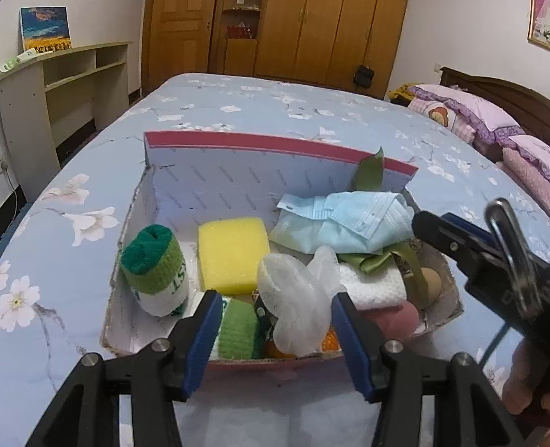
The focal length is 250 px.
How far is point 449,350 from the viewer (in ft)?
0.612

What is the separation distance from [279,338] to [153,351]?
0.073m

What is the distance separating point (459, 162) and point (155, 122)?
92.1cm

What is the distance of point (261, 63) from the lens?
7.602 feet

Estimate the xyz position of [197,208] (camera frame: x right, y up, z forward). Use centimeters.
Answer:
(-8.2, 1.6, 25.7)

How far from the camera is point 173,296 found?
16.2cm

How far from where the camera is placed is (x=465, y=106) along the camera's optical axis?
95.2 centimetres

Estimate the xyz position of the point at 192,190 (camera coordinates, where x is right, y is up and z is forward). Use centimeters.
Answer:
(-8.2, 3.3, 24.0)

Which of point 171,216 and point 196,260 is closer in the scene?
point 196,260

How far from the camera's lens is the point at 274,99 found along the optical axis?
0.758 metres

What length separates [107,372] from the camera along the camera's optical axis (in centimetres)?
6.1

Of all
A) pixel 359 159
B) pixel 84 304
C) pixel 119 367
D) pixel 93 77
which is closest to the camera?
pixel 119 367

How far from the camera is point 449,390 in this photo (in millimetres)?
52

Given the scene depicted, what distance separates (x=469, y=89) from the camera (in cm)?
137.8

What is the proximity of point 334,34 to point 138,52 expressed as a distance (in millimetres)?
2353

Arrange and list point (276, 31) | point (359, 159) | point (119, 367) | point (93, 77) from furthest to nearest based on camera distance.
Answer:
point (276, 31), point (93, 77), point (359, 159), point (119, 367)

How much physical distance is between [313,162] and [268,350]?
0.553 ft

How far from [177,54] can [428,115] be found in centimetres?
286.7

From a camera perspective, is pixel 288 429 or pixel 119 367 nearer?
pixel 119 367

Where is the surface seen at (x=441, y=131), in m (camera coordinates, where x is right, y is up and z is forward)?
(0.792, 0.445, 0.952)

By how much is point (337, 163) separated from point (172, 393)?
228mm

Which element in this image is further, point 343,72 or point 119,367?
point 343,72

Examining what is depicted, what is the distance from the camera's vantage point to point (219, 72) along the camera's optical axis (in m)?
2.644
